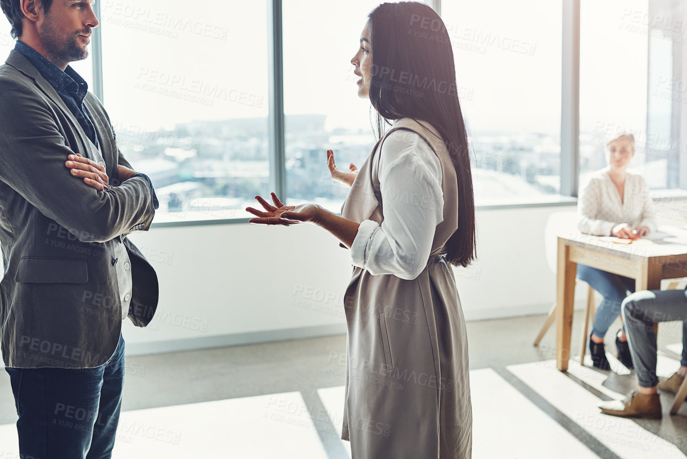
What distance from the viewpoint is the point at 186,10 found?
398 centimetres

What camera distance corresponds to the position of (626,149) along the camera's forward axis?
140 inches

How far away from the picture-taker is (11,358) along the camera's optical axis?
4.61ft

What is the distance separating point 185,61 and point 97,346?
2888 millimetres

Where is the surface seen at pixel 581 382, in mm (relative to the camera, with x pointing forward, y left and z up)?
(3353, -1210, -776)

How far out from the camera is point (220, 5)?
4.03 m

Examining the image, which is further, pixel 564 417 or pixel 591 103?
pixel 591 103

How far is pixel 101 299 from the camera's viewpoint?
4.83 feet

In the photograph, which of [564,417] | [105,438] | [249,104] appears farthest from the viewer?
[249,104]

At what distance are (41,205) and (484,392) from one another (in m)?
2.45

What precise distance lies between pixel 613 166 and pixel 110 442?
2.96m

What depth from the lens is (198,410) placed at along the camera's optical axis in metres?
3.17

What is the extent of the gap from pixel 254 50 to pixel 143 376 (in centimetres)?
201

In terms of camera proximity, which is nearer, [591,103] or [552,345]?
[552,345]

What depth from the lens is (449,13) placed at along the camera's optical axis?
440 centimetres

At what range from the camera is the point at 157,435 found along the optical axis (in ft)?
9.61

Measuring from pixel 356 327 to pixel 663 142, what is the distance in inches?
174

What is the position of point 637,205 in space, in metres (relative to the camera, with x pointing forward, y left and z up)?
(3.61, -1.64, 0.13)

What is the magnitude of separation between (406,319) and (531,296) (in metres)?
3.41

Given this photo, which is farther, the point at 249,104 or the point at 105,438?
the point at 249,104

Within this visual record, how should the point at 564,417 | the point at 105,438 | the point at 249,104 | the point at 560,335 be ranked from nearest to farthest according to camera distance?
1. the point at 105,438
2. the point at 564,417
3. the point at 560,335
4. the point at 249,104

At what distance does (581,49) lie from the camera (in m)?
4.70

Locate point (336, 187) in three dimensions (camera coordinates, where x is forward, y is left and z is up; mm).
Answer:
(4359, 46, 277)
